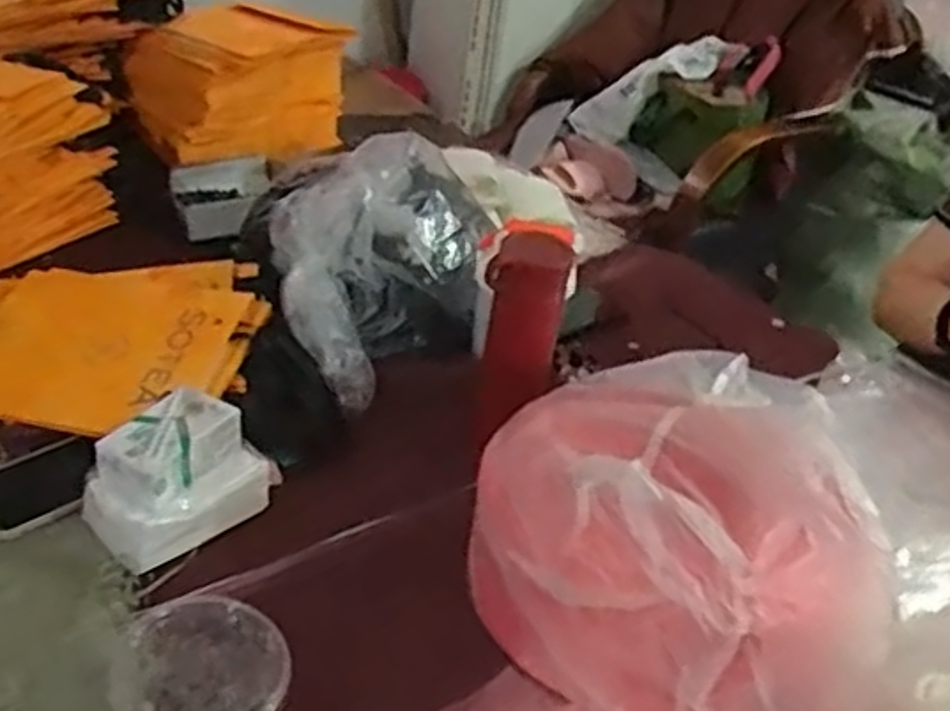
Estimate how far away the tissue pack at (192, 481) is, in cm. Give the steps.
Edge pixels: (82, 518), (241, 415)
Real size ≈ 16.0 cm
Size in the image = sqrt((241 - 82)^2 + (518 - 415)^2) = 189 px
Focal length ≈ 1000 px
Depth = focal length * real size / size in the image = 1000 * 16.0 / 189 = 84.7 cm
